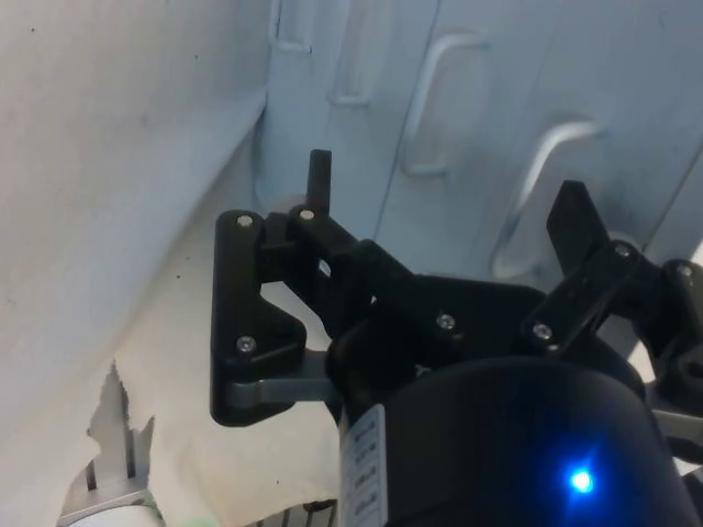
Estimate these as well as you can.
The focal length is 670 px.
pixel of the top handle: [532, 181]
